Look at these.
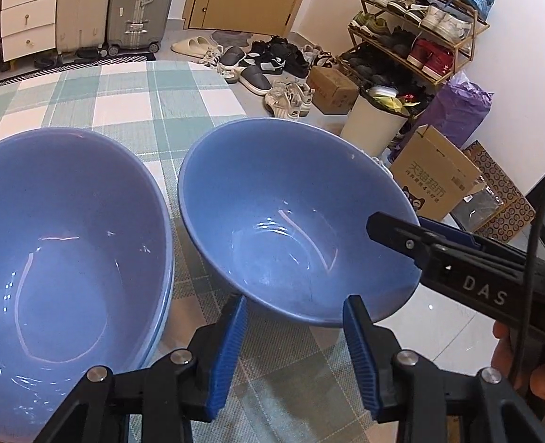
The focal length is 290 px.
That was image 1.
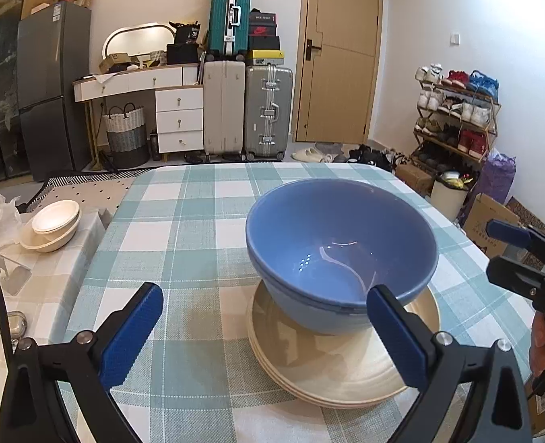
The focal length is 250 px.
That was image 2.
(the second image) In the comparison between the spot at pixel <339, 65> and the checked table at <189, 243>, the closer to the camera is the checked table at <189, 243>.
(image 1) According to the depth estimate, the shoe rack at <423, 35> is 1077 mm from the camera.
